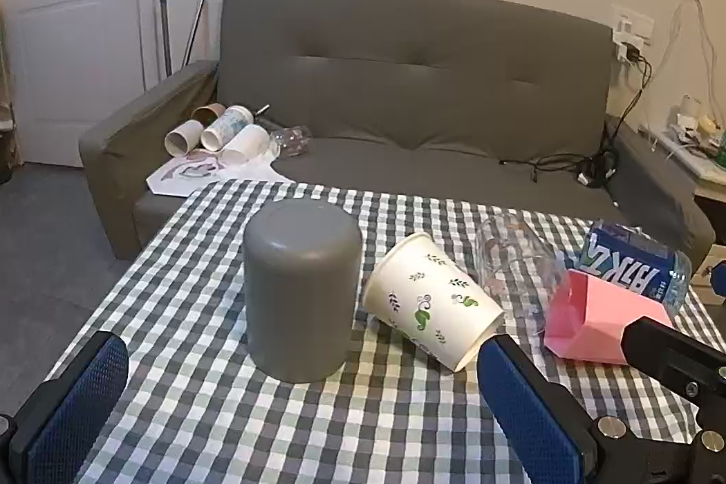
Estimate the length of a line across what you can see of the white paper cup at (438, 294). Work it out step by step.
Actual span ~ 5.7 cm
Edge pixels: (406, 335), (460, 268)
Span in pixels = sqrt((460 - 406)**2 + (335 - 268)**2) = 86 px
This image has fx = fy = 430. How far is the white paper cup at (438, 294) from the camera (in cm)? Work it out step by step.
Distance = focal length * actual span / span in pixels = 430 * 5.7 / 86 = 28.5 cm
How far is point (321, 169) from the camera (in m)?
1.010
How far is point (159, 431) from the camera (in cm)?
22.4
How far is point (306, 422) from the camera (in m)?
0.237
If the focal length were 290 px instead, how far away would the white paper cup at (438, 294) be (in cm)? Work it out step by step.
Distance = focal length * actual span / span in pixels = 290 * 5.7 / 86 = 19.2 cm
